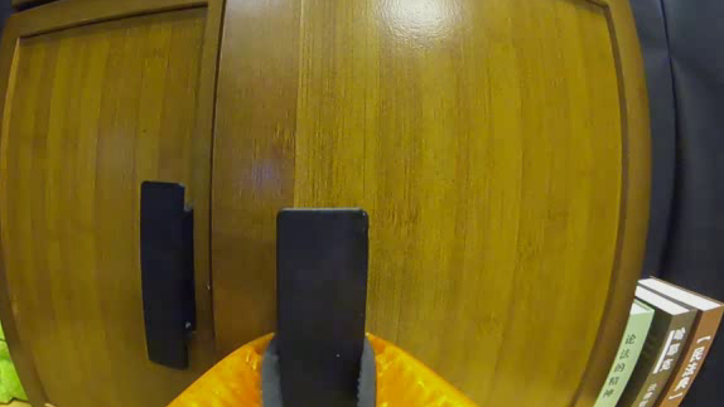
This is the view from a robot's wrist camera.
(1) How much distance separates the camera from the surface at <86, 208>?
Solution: 0.261 meters
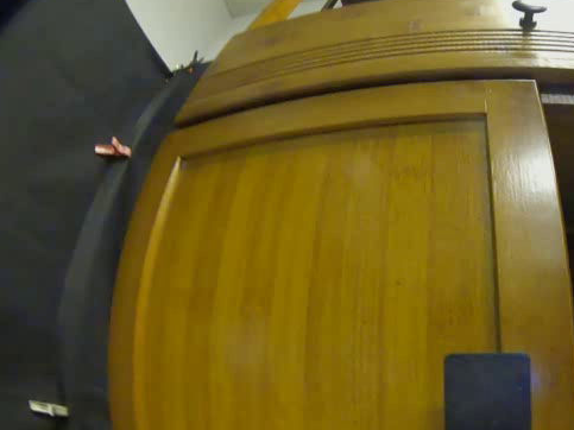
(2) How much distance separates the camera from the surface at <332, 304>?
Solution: 0.171 meters
